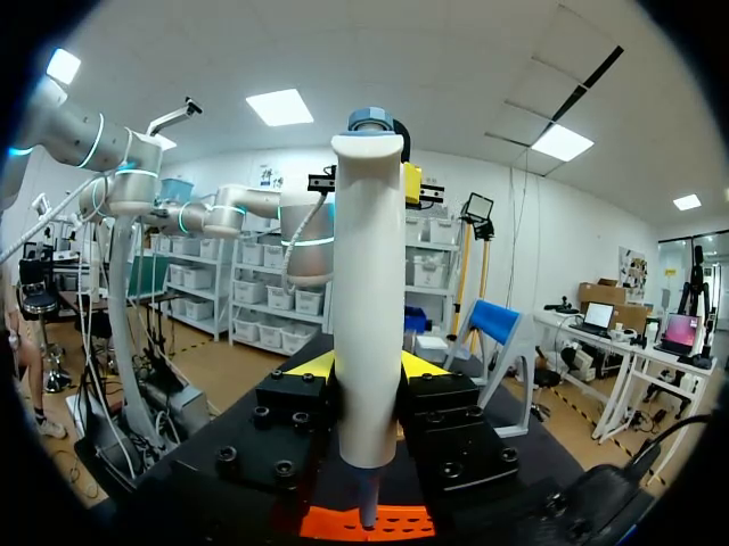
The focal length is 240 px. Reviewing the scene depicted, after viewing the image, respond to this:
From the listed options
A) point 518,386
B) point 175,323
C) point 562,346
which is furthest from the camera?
point 175,323

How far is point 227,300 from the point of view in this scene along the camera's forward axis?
2.636 m

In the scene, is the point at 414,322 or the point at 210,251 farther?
the point at 210,251

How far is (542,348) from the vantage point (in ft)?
7.889

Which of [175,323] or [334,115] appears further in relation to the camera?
[175,323]

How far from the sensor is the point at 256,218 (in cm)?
239.3

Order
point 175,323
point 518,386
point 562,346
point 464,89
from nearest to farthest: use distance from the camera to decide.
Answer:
point 464,89, point 518,386, point 562,346, point 175,323

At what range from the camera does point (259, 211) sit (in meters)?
0.785

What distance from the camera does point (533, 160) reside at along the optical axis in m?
2.285

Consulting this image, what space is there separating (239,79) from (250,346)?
9.328 ft

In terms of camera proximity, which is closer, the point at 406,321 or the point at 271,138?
the point at 406,321

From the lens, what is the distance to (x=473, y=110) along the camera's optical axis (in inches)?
68.76

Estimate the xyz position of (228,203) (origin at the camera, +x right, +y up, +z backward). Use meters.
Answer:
(-0.479, 0.215, -0.695)

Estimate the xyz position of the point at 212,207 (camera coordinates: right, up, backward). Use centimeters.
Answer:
(-55.1, 20.6, -69.6)

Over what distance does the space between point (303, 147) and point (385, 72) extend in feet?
5.793

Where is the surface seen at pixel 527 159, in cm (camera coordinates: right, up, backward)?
(198.0, 133.5, -231.5)

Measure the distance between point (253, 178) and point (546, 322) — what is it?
402.4cm

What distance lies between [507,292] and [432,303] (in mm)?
971

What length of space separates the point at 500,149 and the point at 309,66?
7.332ft

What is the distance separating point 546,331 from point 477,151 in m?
2.431

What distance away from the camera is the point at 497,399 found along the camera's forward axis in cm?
51.5

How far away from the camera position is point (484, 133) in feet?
6.818

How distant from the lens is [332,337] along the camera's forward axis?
1041mm
